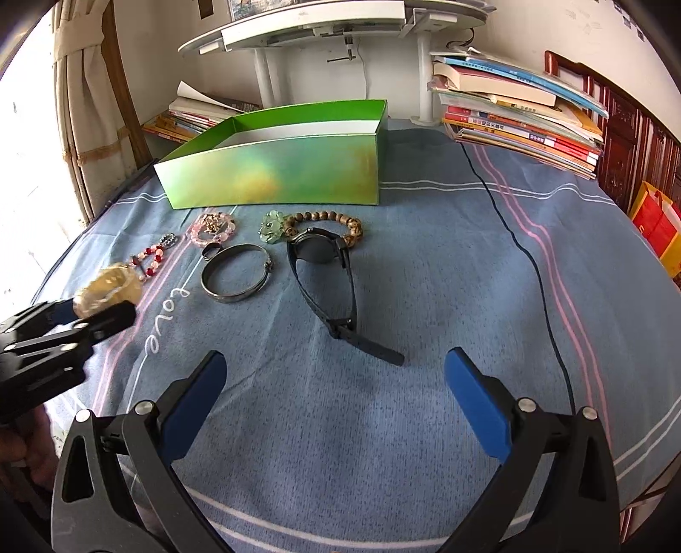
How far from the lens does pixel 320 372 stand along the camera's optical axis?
0.457 feet

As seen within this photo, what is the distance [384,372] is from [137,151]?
66.9 cm

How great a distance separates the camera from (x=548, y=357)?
0.120 m

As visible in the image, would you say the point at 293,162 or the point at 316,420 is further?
the point at 293,162

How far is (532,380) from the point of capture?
0.113m

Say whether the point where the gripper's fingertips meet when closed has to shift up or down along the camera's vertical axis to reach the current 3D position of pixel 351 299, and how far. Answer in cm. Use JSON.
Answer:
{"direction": "up", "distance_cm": 2.1}

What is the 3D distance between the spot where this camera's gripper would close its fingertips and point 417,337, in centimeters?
5.0

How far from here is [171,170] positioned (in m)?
0.253

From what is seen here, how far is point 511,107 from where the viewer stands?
263 millimetres

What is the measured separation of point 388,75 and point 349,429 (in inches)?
25.13

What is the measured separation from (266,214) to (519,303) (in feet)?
0.794

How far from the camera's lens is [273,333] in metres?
0.160

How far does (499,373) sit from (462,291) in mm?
63

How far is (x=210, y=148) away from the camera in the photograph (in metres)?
0.350

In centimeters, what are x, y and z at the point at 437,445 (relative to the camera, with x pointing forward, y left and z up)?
(10.3, -5.0, -8.4)

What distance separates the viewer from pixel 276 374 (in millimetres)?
140

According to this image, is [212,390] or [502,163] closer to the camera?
[212,390]

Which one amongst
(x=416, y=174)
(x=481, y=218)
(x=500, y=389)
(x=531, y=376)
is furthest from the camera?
(x=416, y=174)

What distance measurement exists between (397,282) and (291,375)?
9.4cm

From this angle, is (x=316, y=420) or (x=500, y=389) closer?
(x=500, y=389)

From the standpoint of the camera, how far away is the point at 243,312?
0.174 metres

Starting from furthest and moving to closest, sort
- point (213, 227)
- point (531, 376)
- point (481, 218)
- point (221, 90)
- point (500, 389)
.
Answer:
point (221, 90) > point (213, 227) > point (481, 218) > point (531, 376) > point (500, 389)

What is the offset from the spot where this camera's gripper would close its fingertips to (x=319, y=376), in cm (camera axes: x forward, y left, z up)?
(0.8, 1.1, -1.9)

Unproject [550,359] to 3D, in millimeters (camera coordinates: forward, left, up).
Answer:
(119, -136, -53)

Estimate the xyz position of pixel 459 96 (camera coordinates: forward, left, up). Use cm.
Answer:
(29.1, -18.3, 26.8)

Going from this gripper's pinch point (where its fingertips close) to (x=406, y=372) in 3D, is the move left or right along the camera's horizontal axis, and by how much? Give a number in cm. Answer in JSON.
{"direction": "right", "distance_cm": 3.7}

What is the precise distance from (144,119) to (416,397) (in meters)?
0.750
